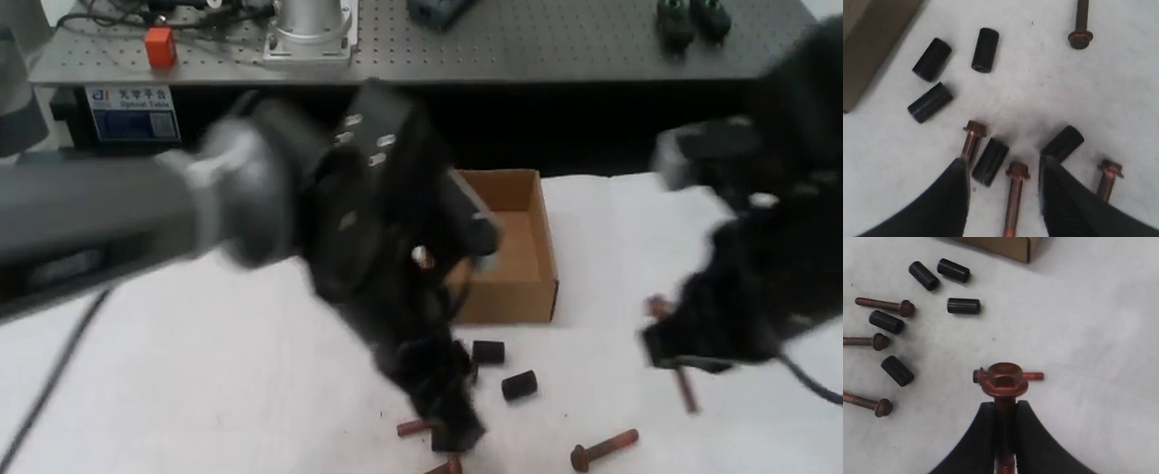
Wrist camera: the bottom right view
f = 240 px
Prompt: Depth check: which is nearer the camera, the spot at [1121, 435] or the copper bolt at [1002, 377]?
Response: the copper bolt at [1002, 377]

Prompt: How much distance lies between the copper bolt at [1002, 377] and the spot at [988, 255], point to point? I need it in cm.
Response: 23.1 centimeters

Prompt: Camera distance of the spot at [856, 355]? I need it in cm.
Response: 29.1 centimeters

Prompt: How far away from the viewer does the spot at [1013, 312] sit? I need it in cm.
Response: 27.9 centimeters

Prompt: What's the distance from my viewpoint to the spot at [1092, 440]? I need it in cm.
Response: 25.3 centimeters

